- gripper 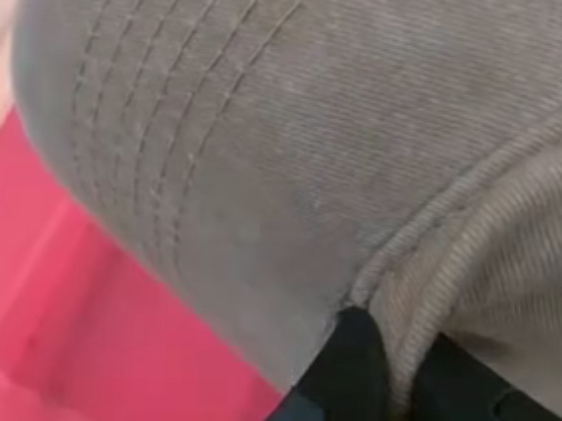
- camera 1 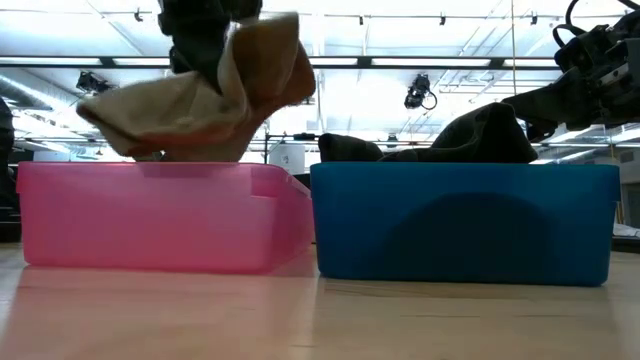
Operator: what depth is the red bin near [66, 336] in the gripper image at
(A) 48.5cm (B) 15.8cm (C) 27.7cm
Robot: C
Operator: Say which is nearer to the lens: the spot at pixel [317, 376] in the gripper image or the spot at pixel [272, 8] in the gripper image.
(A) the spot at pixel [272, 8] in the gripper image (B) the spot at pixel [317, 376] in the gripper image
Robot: B
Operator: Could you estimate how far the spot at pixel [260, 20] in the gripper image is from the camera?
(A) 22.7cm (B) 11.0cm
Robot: B
